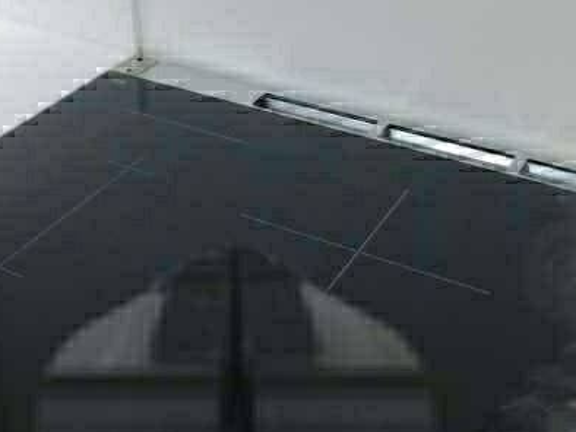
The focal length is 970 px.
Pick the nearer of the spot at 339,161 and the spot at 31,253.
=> the spot at 31,253
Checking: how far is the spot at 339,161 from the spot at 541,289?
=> about 24.8 cm
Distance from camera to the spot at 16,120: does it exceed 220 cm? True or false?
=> false
